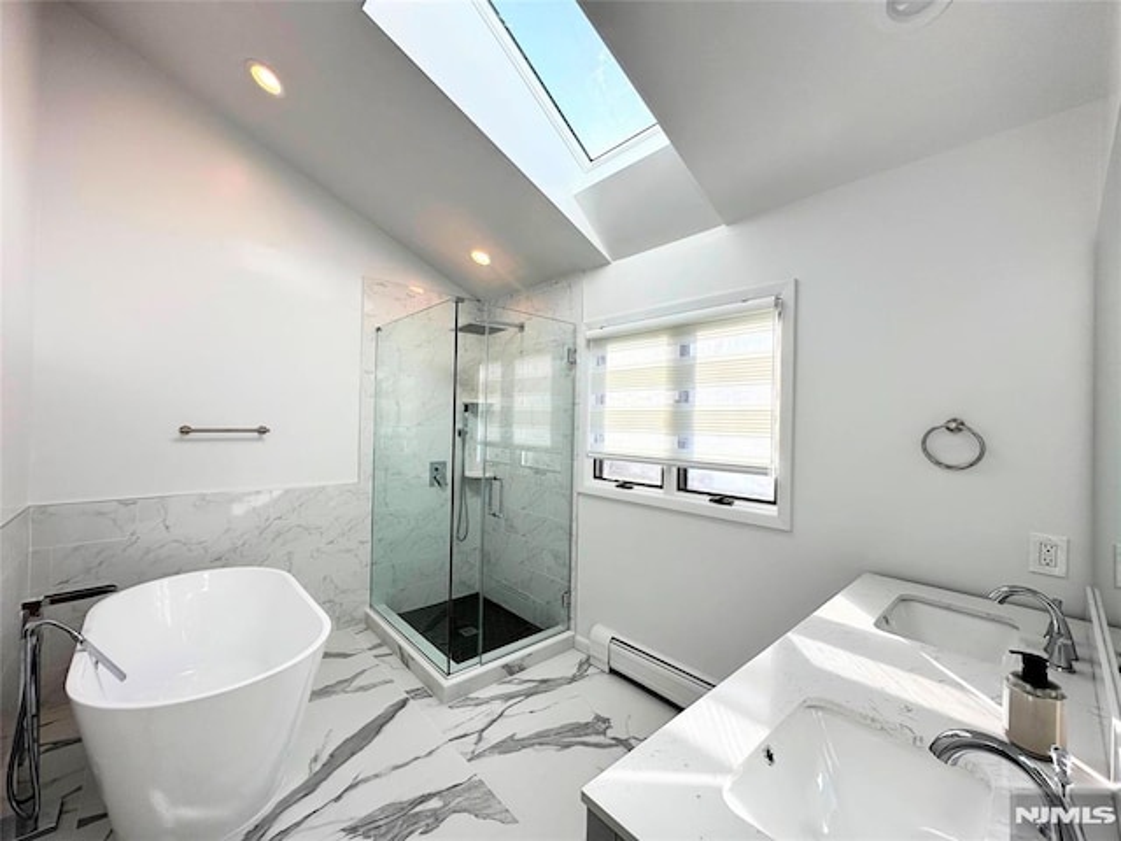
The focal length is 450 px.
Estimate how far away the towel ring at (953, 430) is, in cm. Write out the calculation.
Edges: (920, 444), (986, 444)
Actual size ≈ 22.0 cm
Size in the image = 986 − 920 = 66 px
Depth = focal length × actual size ÷ size in the image = 450 × 22.0 ÷ 66 = 150.0 cm
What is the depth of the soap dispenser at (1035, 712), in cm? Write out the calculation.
Edges: (1033, 651), (1035, 758)
Actual size ≈ 18.1 cm
Size in the image = √((1035 − 1033)² + (758 − 651)²) = 107 px
Depth = focal length × actual size ÷ size in the image = 450 × 18.1 ÷ 107 = 76.1 cm
